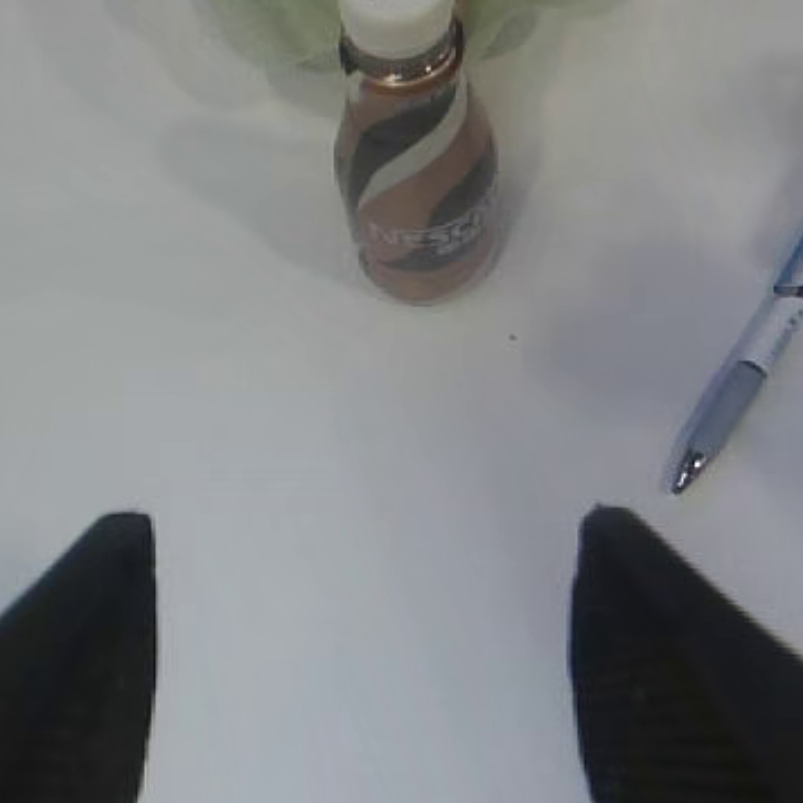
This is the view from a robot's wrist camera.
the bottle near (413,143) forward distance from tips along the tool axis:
0.24 m
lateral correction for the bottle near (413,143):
right
